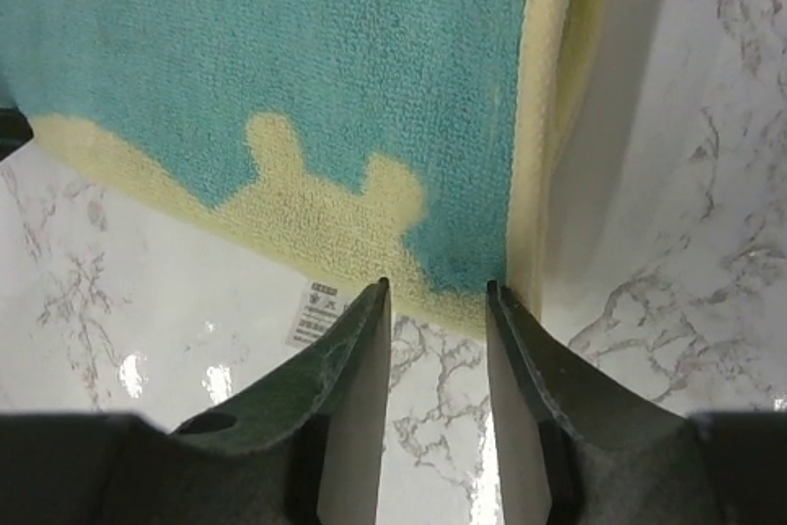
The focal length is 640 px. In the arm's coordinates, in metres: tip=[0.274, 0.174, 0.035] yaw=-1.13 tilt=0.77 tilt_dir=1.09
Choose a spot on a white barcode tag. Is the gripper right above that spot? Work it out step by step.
White barcode tag: at (323, 304)
Going straight down, the gripper lands at: (458, 285)
Gap right in the picture ≈ -0.061 m
Gap up in the picture ≈ -0.026 m
Picture right, in the arm's axes = (cos(yaw), sin(yaw)) = (cos(-1.13), sin(-1.13)) = (0.427, -0.904)
Picture up, in the arm's axes = (-sin(yaw), cos(yaw)) = (0.904, 0.427)
Move = gap right * picture right + gap up * picture up = -0.061 * (0.427, -0.904) + (-0.026) * (0.904, 0.427) = (-0.050, 0.044) m
Goal = tip + move = (0.274, 0.174) + (-0.050, 0.044) = (0.224, 0.218) m
Length of the move = sqrt((-0.050)^2 + 0.044^2) = 0.067 m
Lined up (within 0.02 m)? 0.067 >= 0.02, so no
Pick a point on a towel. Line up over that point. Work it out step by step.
Towel: at (308, 35)
Going straight down, the gripper lands at: (458, 285)
Gap right in the picture ≈ -0.043 m
Gap up in the picture ≈ 0.060 m
Picture right, in the arm's axes = (cos(yaw), sin(yaw)) = (cos(-1.13), sin(-1.13)) = (0.427, -0.904)
Picture up, in the arm's axes = (-sin(yaw), cos(yaw)) = (0.904, 0.427)
Move = gap right * picture right + gap up * picture up = -0.043 * (0.427, -0.904) + 0.060 * (0.904, 0.427) = (0.036, 0.064) m
Goal = tip + move = (0.274, 0.174) + (0.036, 0.064) = (0.310, 0.238) m
Length of the move = sqrt(0.036^2 + 0.064^2) = 0.073 m
Already lined up (within 0.02 m)? 0.073 >= 0.02, so no
